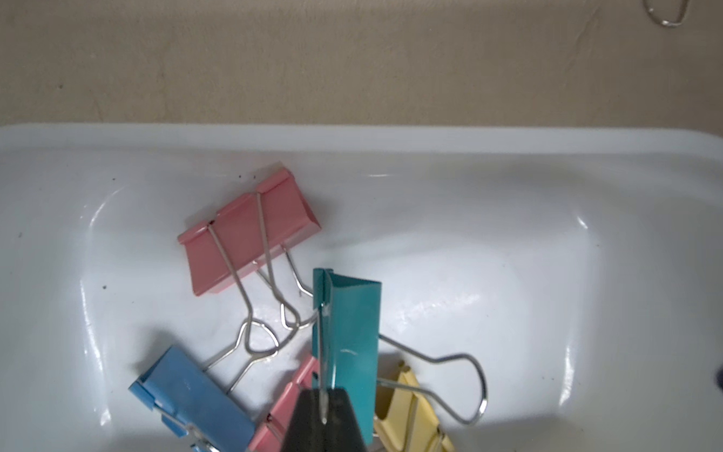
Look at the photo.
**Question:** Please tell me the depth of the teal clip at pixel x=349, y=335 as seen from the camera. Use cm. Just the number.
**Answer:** 11.5

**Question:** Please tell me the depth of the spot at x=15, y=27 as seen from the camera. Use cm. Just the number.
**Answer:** 11.2

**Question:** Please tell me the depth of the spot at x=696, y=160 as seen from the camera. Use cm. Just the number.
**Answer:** 9.5

